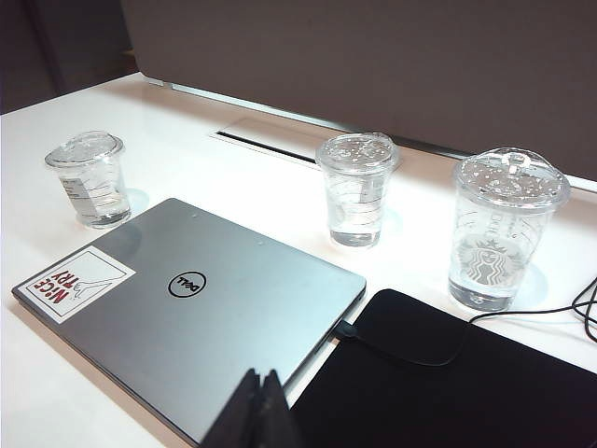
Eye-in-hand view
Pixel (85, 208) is 0.034 m above the table.
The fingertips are 0.249 m off the table.
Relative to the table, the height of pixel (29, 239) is 0.000 m.
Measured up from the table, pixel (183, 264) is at 0.018 m.
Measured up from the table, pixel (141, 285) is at 0.018 m.
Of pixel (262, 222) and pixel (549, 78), pixel (262, 222) is lower.
